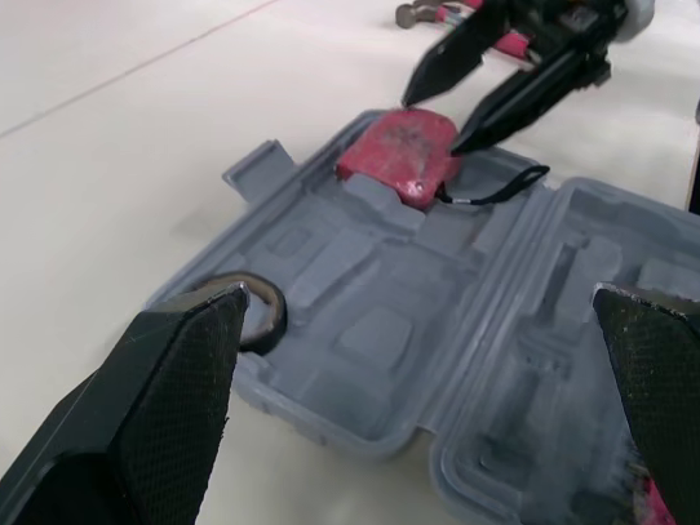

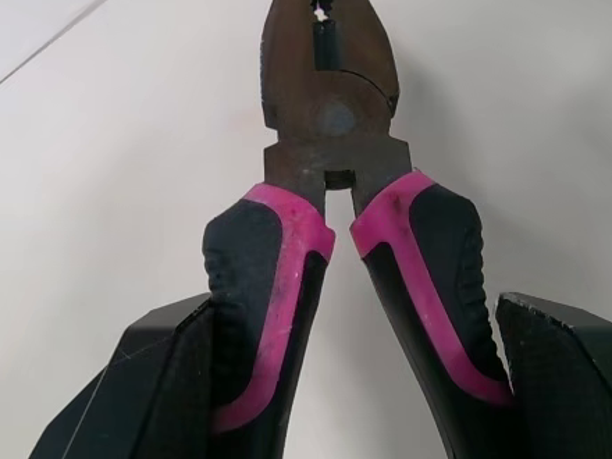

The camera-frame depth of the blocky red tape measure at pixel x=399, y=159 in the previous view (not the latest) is eleven inches.
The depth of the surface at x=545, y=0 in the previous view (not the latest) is nine inches.
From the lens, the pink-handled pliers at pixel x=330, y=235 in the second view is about four inches away.
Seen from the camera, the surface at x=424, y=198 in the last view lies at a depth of four inches.
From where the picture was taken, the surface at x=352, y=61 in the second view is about five inches away.
